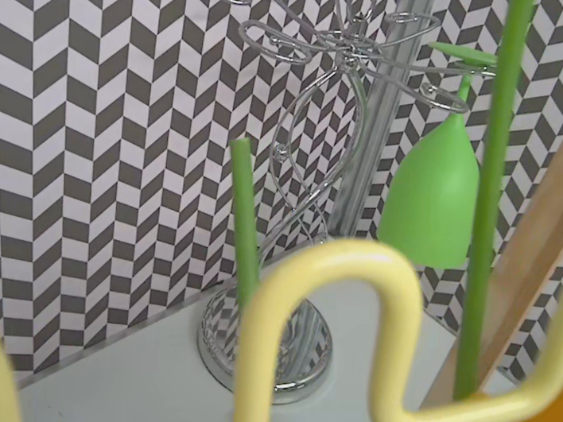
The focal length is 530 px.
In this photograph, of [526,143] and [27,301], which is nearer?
[27,301]

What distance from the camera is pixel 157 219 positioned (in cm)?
51.6

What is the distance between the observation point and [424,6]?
24.34 inches

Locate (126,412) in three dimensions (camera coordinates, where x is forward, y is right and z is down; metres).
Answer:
(0.480, -0.135, 0.161)

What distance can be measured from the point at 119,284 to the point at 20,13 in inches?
10.78

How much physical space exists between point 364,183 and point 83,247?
16.12 inches

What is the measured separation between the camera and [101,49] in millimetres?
374

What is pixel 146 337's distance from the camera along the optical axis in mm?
543

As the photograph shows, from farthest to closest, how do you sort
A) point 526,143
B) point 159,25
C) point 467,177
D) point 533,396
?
point 526,143 > point 467,177 > point 159,25 > point 533,396

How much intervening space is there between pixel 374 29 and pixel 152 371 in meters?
0.424

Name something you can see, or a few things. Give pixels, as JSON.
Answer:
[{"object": "clothes hanger", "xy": [328, 251]}]

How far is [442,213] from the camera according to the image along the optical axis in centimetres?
44.2

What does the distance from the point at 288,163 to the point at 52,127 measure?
0.302 meters

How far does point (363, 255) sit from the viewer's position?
0.072 m

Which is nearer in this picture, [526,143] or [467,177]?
[467,177]

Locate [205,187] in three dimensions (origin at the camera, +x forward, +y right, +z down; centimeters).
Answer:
(54.3, -7.6, -2.4)

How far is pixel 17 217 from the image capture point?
0.399 m

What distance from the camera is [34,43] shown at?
0.335 metres
